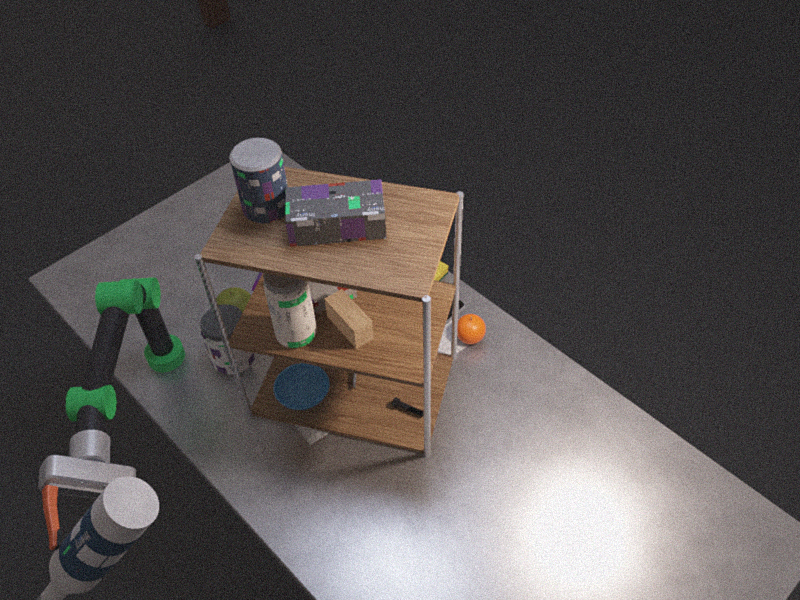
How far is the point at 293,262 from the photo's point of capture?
1132 mm

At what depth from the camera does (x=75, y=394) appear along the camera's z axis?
125.7 cm

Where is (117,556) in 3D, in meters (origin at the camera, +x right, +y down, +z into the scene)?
(-0.380, 0.345, 1.057)

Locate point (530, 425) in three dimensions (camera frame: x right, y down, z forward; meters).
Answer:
(0.240, 0.230, 1.443)

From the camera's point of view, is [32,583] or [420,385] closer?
[420,385]

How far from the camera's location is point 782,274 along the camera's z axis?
8.238 ft

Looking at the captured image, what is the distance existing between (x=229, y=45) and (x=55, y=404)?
187.8cm

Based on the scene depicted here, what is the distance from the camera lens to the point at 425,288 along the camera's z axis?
3.586 feet

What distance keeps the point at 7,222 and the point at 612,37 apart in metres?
2.552

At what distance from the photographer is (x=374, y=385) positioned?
4.913 ft

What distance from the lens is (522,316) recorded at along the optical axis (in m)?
2.431

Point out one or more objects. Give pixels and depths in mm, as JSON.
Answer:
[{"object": "box", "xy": [335, 213], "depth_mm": 1120}, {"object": "bowl", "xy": [301, 386], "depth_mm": 1496}]

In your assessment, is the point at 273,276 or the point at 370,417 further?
the point at 370,417

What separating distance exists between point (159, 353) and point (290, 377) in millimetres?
260

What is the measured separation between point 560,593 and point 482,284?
54.18 inches

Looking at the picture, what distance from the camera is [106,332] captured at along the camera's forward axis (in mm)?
1279

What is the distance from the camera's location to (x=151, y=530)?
2.012 metres

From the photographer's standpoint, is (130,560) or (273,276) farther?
(130,560)
